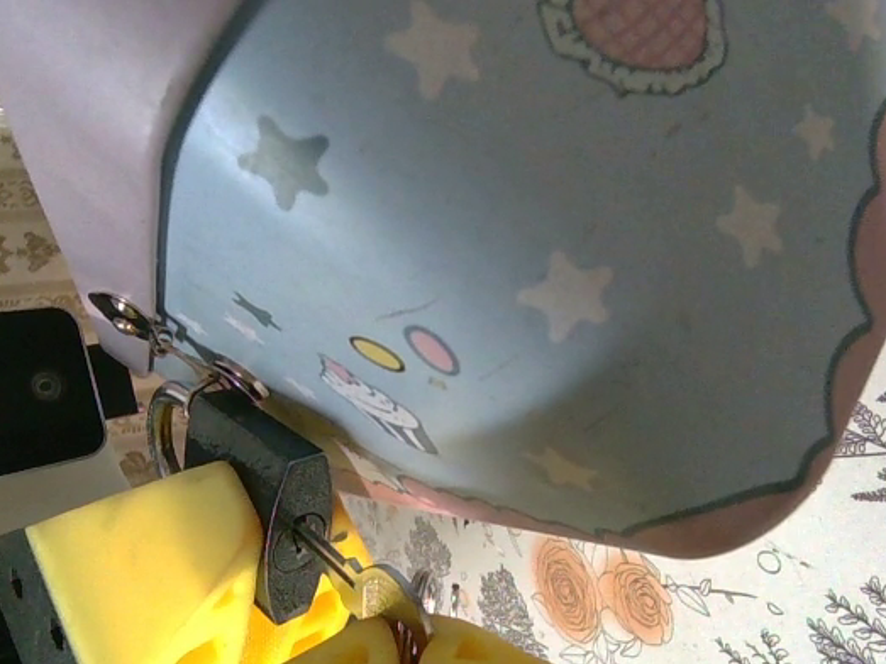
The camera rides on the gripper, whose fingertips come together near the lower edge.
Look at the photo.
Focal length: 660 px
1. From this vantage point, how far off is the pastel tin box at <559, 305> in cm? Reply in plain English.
It's roughly 6.1 cm from the lens.
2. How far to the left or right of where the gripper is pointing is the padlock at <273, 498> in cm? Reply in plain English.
1.9 cm to the left.
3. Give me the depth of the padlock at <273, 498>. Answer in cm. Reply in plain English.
About 10.1 cm.
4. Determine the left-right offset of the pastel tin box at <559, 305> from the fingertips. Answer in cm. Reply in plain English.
Best guess: 1.4 cm to the right.
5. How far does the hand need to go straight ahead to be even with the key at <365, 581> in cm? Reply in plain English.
0.9 cm along the approach axis.
